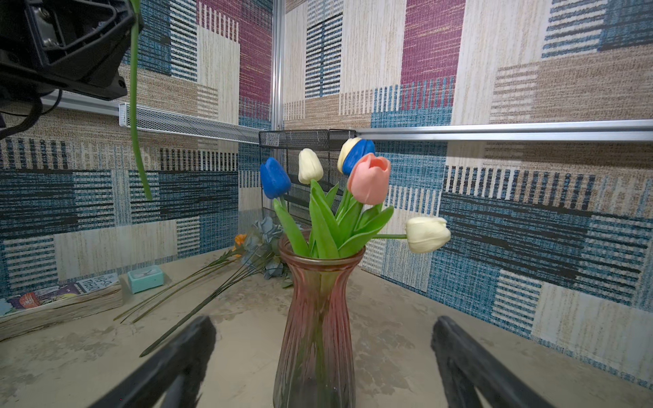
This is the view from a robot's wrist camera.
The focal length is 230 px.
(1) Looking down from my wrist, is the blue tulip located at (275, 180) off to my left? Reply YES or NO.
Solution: YES
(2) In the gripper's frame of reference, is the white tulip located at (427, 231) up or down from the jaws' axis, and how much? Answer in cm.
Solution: down: 4.1
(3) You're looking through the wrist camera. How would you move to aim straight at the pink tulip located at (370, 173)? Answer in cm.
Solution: right: 3.9 and up: 2.5
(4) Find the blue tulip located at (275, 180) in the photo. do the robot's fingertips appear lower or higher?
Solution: lower
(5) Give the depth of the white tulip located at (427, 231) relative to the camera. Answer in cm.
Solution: 22.9
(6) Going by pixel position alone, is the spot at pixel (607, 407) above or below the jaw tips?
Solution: below
